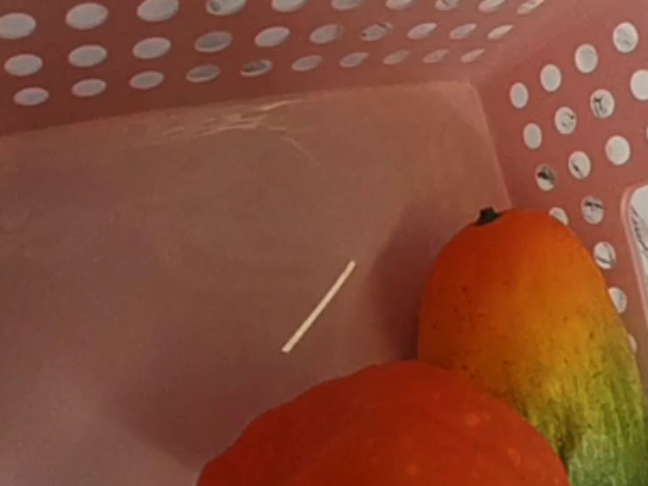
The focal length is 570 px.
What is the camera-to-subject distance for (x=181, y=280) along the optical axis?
15.1 centimetres

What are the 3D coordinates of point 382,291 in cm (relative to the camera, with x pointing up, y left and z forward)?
(-1.5, -1.8, 17.2)

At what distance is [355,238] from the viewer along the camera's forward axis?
172mm

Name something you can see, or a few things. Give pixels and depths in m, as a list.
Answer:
- mango [542, 345]: 0.128 m

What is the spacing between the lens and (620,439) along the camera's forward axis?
4.94 inches

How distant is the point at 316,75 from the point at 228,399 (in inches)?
3.75

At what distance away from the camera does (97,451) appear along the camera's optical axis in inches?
5.33

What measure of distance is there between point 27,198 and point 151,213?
35mm

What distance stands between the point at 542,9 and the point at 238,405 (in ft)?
0.474

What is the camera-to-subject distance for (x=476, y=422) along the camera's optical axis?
79 millimetres

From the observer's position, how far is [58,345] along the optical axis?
0.448 ft

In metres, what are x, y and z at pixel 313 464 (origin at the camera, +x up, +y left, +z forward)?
(-0.030, 0.002, 0.073)

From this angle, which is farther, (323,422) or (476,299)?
(476,299)

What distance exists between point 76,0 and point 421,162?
12.1 centimetres

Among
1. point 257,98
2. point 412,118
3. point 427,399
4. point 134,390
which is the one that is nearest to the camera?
point 427,399

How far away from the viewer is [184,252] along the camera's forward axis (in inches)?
6.01

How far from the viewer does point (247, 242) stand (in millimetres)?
159

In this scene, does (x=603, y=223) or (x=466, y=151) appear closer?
(x=603, y=223)
